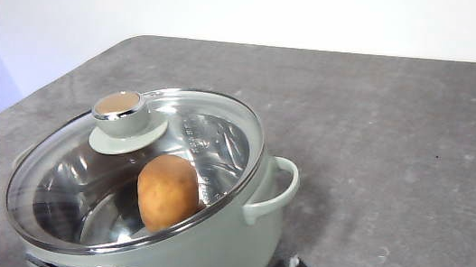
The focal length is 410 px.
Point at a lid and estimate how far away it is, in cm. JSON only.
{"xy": [70, 198], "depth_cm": 43.2}
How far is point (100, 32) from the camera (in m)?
1.105
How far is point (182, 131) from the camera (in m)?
0.473
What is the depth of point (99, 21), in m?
1.078
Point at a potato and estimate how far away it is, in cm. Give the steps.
Pixel: (167, 179)
Opposite edges: (138, 194), (197, 190)
Size in the image = sqrt((197 - 138)**2 + (194 - 190)**2) = 59 px
True size ~ 5.6 cm
Depth = focal length * true size / size in the image = 410 * 5.6 / 59 = 38.9 cm
